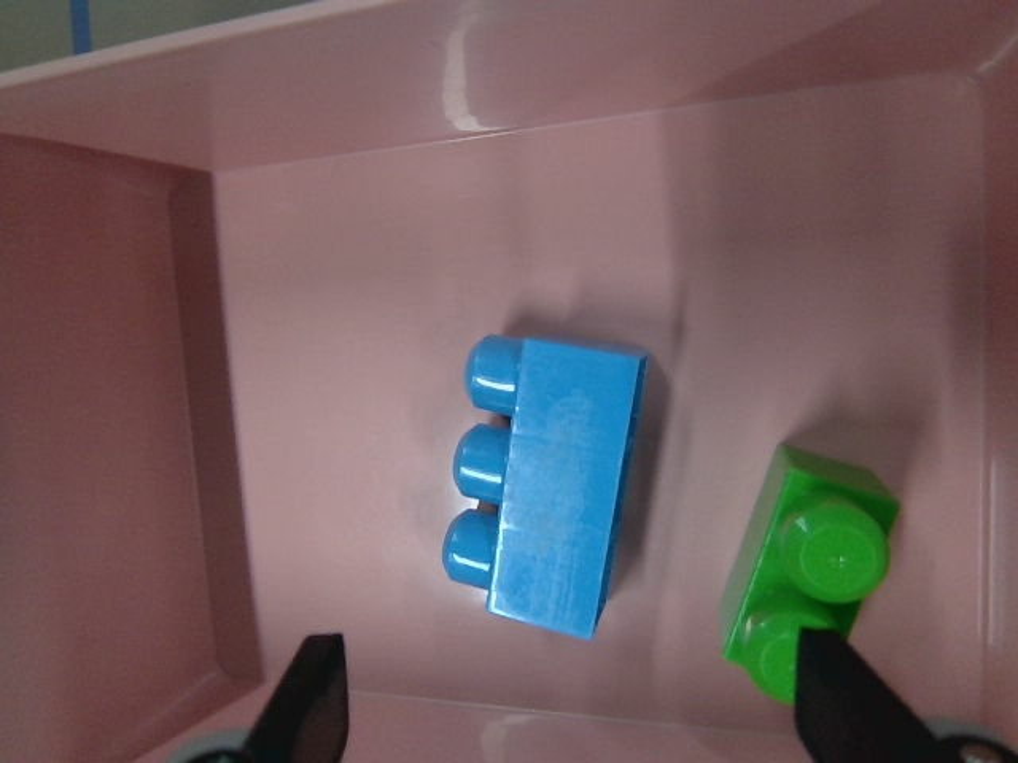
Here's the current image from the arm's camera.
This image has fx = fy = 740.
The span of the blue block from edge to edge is 5.9 cm.
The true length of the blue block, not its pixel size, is 9.3 cm.
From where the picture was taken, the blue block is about 23.9 cm away.
